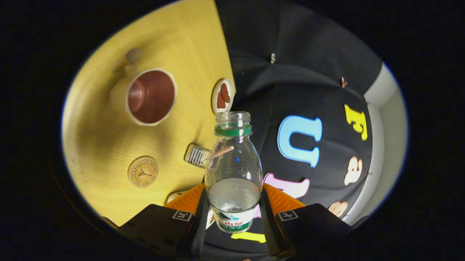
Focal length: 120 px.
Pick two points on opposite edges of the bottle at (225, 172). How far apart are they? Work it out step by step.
True span ≈ 5.2 cm
Edge pixels: (205, 172), (262, 172)
Span in the image = 262 − 205 = 57 px
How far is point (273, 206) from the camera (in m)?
0.083
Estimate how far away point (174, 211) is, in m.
0.064
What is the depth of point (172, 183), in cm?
34.0
